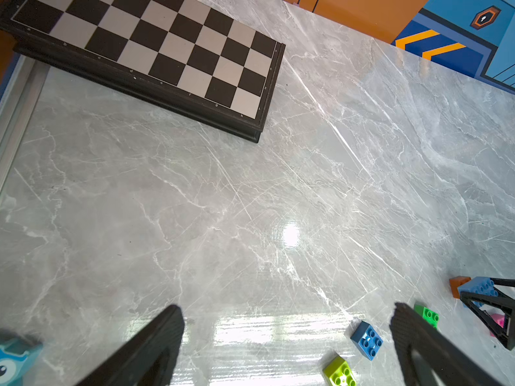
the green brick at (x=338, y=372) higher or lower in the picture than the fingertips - Lower
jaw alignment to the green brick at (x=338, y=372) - 6.6 centimeters to the right; 24.7 centimeters down
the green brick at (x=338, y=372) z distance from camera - 29.4 centimeters
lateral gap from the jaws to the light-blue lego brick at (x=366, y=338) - 11.2 centimeters to the right
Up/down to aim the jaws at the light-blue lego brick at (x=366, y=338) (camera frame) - Down
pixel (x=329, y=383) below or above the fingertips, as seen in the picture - Below
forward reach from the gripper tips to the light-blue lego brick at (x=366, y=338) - 13.0 centimeters
